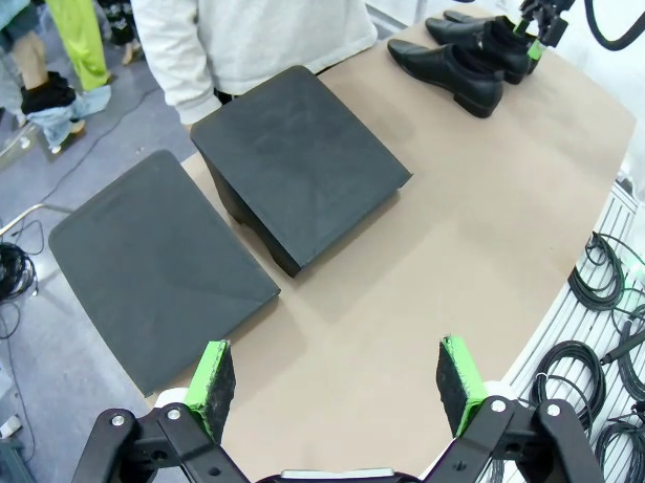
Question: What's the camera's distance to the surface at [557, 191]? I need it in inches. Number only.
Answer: 23.5

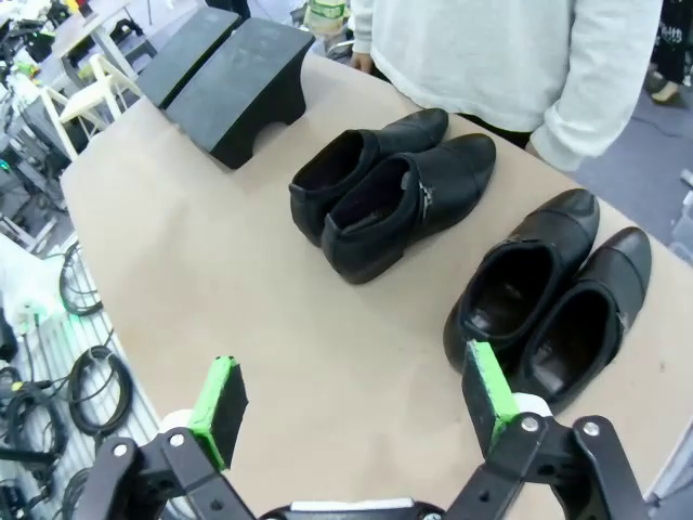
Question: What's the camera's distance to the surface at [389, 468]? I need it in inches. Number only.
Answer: 14.1

